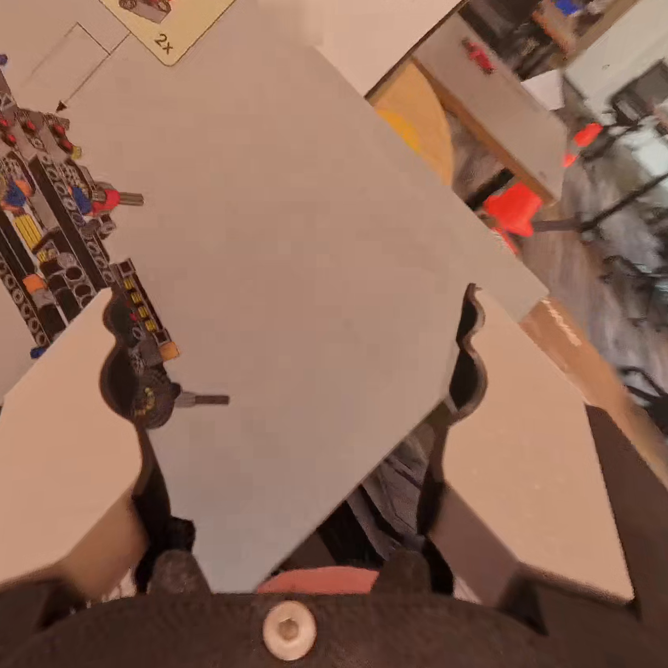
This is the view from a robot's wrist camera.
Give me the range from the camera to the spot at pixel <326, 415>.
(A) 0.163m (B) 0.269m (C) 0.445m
(A)
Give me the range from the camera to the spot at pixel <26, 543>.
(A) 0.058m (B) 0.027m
(A)
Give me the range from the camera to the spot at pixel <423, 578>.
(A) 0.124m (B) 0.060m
(B)
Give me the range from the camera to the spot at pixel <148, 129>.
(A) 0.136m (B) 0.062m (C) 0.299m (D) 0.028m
(A)
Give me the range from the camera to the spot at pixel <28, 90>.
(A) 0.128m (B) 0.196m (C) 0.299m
(A)
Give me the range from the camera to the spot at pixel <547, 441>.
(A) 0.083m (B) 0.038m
(A)
